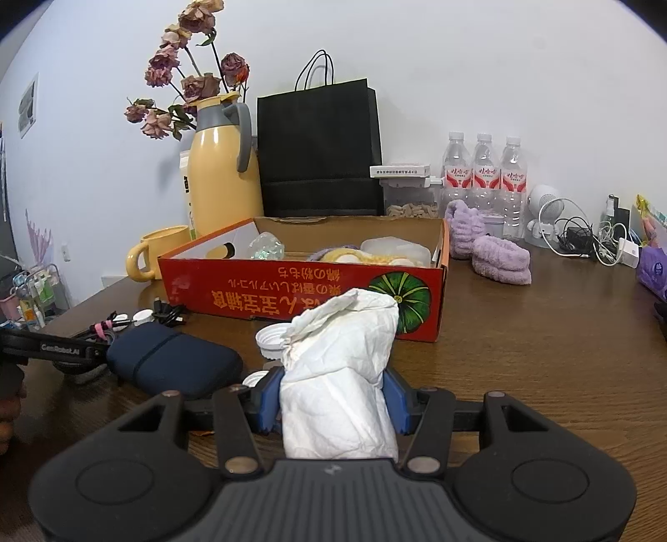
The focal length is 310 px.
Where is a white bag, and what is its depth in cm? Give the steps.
Position in the image: (339, 345)
Edges: (285, 374), (382, 374)
Apparent size = 382 − 285 = 97 px
Actual size ≈ 3.8 cm
Distance = focal length × actual size ÷ apparent size = 310 × 3.8 ÷ 97 = 12.1 cm
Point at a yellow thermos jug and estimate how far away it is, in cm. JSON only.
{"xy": [223, 172], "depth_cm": 47.5}
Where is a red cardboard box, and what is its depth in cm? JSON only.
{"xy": [209, 275], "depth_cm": 31.2}
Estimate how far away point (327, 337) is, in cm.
12.6
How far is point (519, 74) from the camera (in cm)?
44.8
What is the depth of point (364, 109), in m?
0.493
